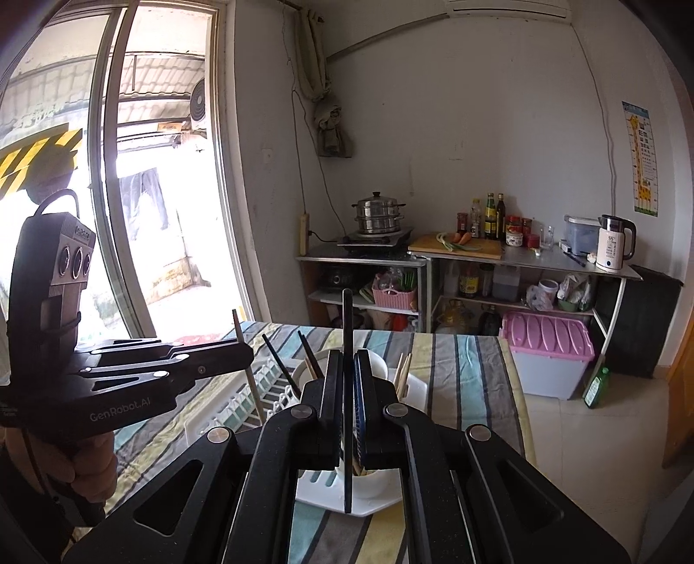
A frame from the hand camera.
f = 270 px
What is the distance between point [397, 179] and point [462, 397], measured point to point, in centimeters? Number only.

142.8

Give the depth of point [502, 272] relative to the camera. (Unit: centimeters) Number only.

127.6

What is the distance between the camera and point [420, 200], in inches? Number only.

59.5

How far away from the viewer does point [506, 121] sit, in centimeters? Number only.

106.2

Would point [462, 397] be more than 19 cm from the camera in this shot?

Yes

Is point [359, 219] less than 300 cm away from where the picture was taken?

Yes

